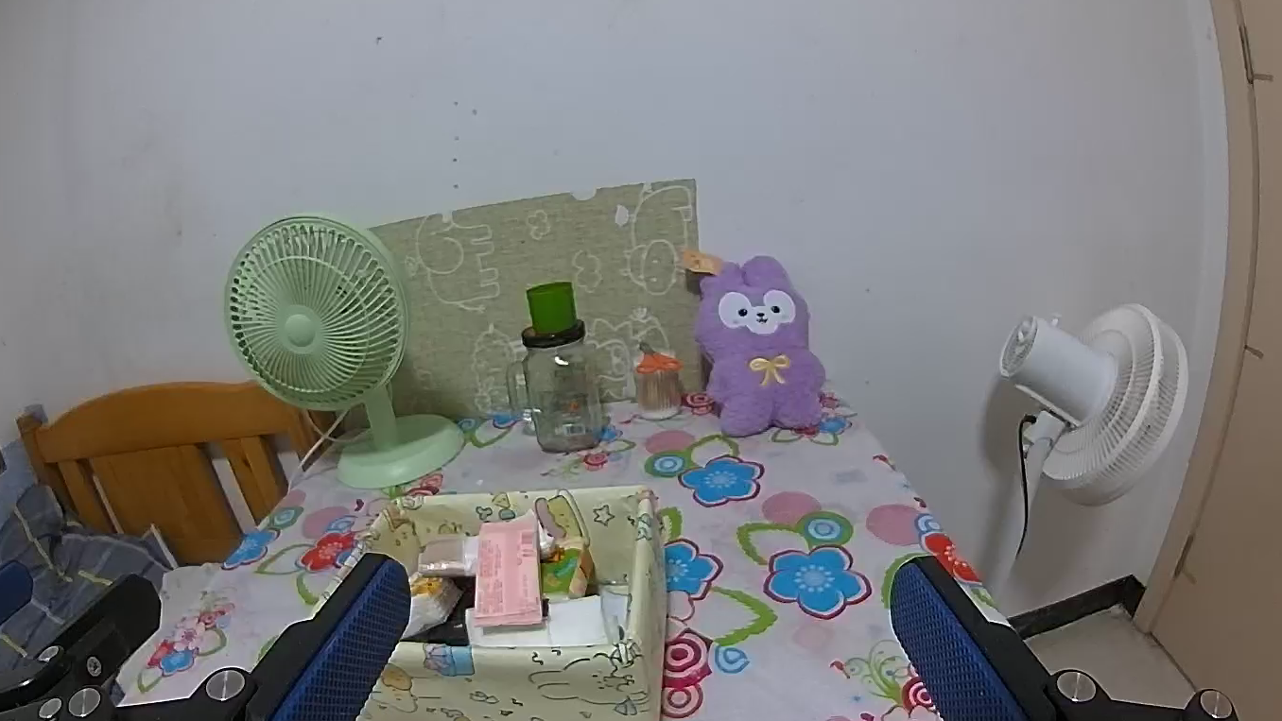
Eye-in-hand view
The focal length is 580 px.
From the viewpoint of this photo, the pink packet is 12.4 inches away.
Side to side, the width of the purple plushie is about 4.6 inches.
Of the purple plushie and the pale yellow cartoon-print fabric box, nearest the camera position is the pale yellow cartoon-print fabric box.
